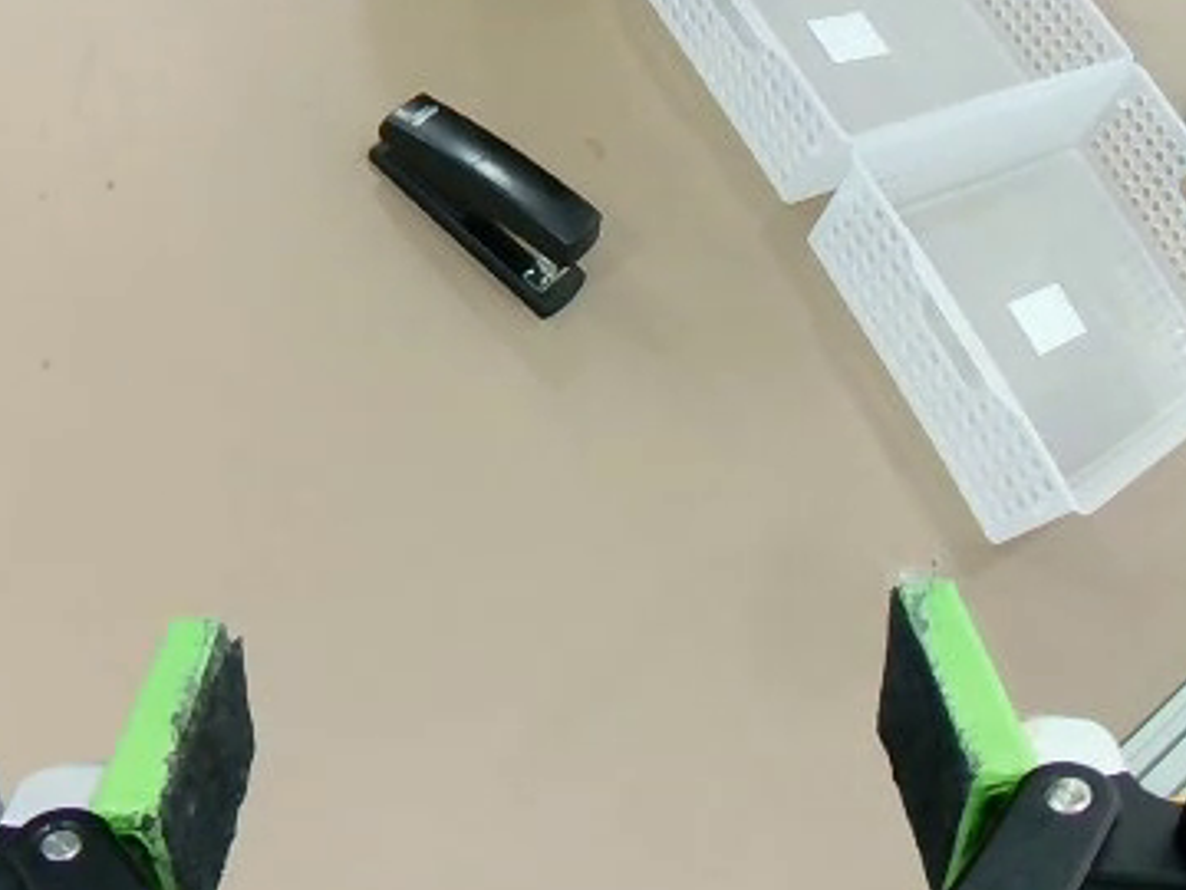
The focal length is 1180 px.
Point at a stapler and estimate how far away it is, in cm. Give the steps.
Location: (485, 206)
Edge pixels: (453, 236), (526, 155)
Size in pixels = √((526 - 453)² + (236 - 155)²) = 109 px
Real size ≈ 5.3 cm
Distance from the camera = focal length · real size / size in pixels = 1180 · 5.3 / 109 = 57.4 cm
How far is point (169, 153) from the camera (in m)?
0.546
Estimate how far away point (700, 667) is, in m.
0.492
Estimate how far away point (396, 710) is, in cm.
44.9
